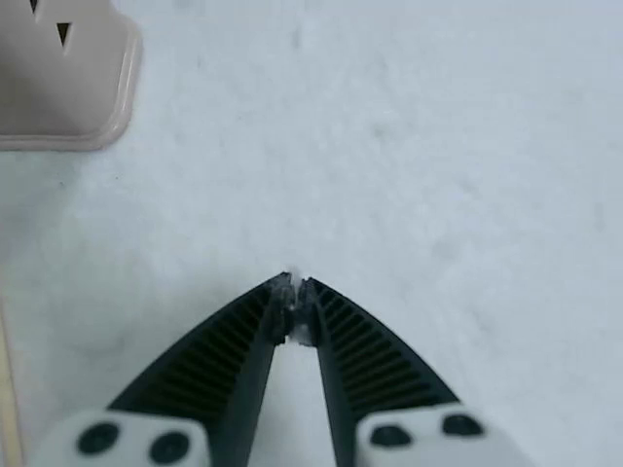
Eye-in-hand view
The depth at the basket seen at 68,88 is 16.8 cm.
The camera's distance to the spot at pixel 112,425 comes out to 7.6 cm.
Between the spot at pixel 232,311 and the spot at pixel 80,190, the one closer to the camera is the spot at pixel 232,311.
